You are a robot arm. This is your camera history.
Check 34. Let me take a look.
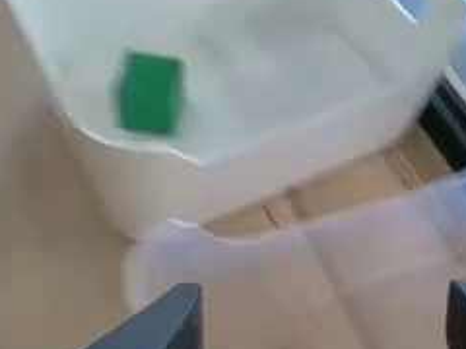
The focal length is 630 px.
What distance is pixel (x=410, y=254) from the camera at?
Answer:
31.3 centimeters.
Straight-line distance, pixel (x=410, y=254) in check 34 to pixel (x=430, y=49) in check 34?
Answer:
11.1 centimeters.
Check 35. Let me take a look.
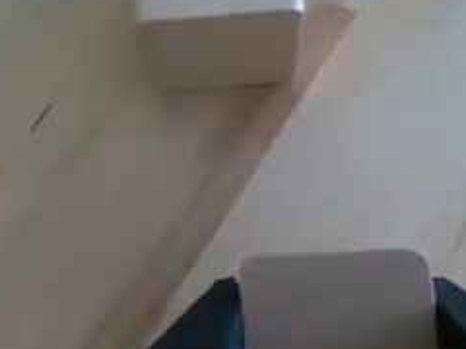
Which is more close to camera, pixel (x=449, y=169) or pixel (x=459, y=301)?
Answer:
Pixel (x=459, y=301).
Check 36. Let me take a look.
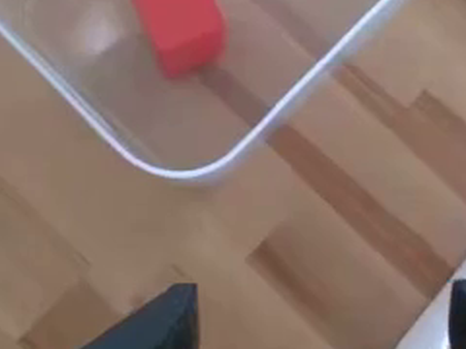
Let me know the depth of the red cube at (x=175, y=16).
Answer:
25.8 centimeters.
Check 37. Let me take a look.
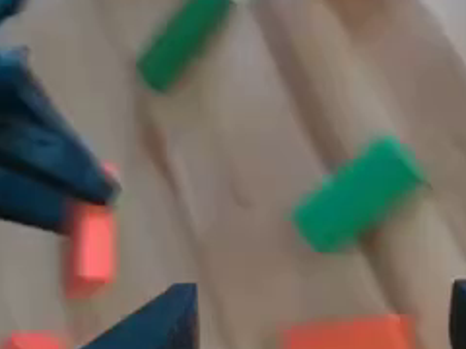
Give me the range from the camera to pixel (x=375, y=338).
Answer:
28.8 centimeters.
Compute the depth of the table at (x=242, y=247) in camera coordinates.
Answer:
35.6 centimeters.
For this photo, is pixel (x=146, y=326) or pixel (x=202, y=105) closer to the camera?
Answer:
Pixel (x=146, y=326).
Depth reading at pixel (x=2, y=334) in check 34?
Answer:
27.4 centimeters.
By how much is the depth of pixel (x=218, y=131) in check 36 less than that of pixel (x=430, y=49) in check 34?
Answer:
5.0 centimeters.
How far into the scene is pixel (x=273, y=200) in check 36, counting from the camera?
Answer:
27.9 centimeters.
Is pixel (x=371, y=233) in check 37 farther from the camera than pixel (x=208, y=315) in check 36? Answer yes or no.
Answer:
Yes.
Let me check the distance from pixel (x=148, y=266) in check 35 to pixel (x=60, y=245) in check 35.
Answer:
1.8 centimeters.
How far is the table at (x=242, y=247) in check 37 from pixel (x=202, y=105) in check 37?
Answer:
9.3 centimeters.
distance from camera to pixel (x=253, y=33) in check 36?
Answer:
29.4 centimeters.
